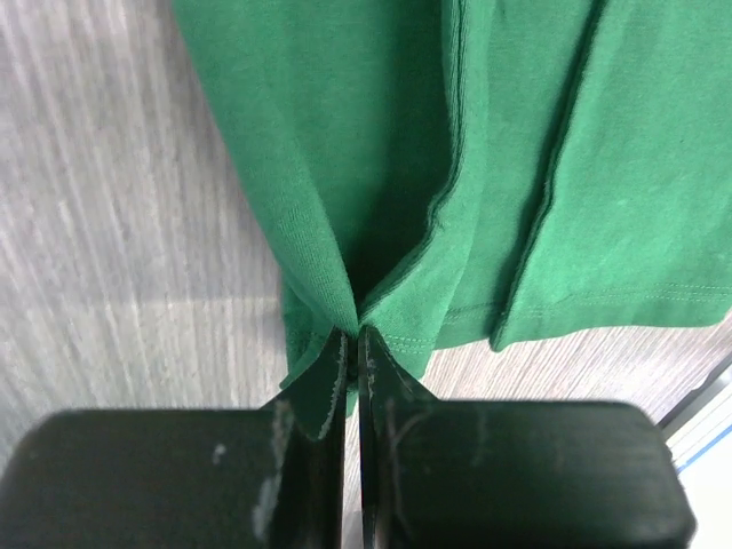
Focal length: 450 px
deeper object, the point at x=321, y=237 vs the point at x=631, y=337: point at x=631, y=337
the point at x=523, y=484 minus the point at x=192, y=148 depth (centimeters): -8.4
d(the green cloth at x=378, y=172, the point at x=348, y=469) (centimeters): 8.3
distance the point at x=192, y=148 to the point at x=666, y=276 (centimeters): 19.7
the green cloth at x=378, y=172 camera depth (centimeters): 13.2
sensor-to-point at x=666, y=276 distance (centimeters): 19.6
